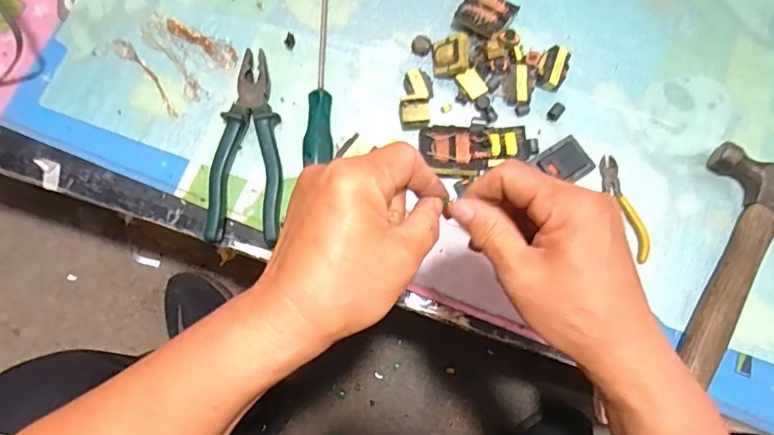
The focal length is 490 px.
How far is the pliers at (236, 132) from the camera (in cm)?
48.9
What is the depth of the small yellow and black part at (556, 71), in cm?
50.4
